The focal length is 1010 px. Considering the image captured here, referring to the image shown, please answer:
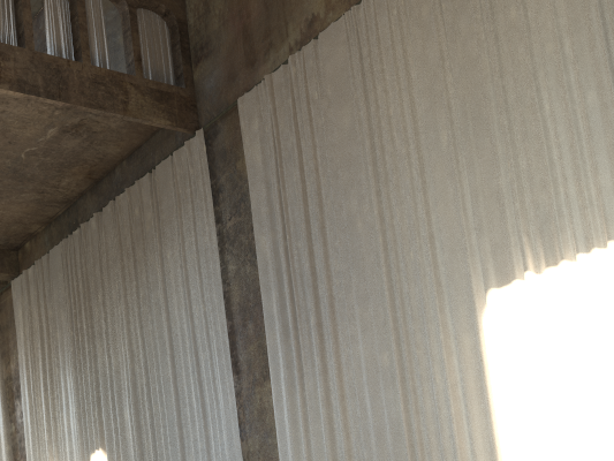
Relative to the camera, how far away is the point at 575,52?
10793mm

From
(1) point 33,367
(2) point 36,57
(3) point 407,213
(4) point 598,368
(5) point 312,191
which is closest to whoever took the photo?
(4) point 598,368

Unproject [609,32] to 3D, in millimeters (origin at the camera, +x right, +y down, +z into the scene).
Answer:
(2989, -1898, 10563)

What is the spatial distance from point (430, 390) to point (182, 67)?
7.61m

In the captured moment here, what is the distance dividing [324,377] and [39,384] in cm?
911

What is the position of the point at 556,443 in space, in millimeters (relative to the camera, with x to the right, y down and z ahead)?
(2572, 2148, 10165)

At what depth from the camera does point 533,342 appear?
10.7 meters

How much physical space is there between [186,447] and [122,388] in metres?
2.29

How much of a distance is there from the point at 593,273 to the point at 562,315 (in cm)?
54

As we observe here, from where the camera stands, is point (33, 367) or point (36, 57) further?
point (33, 367)

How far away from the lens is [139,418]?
1710cm

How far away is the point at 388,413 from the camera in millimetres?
12239

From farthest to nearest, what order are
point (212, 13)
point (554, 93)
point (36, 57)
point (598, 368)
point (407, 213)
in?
1. point (212, 13)
2. point (36, 57)
3. point (407, 213)
4. point (554, 93)
5. point (598, 368)

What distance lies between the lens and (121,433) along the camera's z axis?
57.2 feet

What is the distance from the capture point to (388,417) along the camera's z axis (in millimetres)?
12229

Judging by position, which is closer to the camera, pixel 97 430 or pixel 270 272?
pixel 270 272

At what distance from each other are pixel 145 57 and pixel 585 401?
989 centimetres

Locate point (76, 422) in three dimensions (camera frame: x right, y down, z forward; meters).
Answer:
(-4.37, 3.58, 18.91)

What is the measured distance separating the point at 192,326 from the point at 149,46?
455 cm

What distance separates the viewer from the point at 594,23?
10.7m

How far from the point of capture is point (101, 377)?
18223mm

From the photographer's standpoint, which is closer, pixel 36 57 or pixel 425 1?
pixel 425 1

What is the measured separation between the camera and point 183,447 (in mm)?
15875
